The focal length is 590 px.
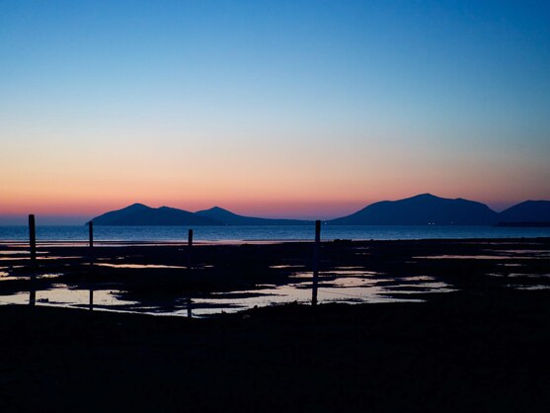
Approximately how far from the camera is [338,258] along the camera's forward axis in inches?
1966

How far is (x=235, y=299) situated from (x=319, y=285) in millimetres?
6961

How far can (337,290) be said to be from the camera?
25599 mm

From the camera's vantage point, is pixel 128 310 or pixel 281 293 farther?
pixel 281 293

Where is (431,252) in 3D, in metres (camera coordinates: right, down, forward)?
(16.11, 4.74, 61.04)

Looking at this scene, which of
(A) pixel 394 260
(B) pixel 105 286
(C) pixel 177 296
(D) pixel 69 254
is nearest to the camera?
(C) pixel 177 296

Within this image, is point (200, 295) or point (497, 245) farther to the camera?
point (497, 245)

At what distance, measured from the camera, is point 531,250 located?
6579 centimetres

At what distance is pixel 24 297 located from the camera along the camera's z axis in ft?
75.8

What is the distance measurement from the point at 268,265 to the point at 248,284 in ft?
41.8

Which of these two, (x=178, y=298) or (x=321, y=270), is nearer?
(x=178, y=298)

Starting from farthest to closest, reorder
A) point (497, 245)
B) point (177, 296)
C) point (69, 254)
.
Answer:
point (497, 245)
point (69, 254)
point (177, 296)

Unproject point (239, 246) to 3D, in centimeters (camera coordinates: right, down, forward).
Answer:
(-449, 505, 7404)

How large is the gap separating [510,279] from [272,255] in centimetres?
2654

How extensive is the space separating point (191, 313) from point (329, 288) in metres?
9.89

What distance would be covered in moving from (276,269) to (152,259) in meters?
15.6

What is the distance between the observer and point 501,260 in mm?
47234

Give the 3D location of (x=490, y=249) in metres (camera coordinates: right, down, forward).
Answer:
(24.74, 4.94, 68.08)

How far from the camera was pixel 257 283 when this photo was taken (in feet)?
95.4

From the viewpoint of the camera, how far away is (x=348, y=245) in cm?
7868

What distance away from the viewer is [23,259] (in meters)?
48.4

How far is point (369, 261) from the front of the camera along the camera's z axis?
4615cm

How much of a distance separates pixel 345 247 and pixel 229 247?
46.6ft
